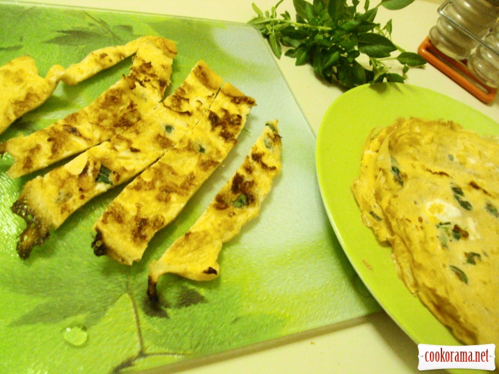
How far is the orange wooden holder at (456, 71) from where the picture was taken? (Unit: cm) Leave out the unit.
52.1
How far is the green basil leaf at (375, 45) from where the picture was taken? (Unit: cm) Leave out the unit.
42.0
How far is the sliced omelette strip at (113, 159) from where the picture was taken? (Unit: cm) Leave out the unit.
31.8
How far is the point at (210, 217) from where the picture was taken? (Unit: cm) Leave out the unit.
31.4
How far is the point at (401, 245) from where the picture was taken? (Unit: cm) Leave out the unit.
32.2
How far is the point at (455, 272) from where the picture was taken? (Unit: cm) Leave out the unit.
30.5
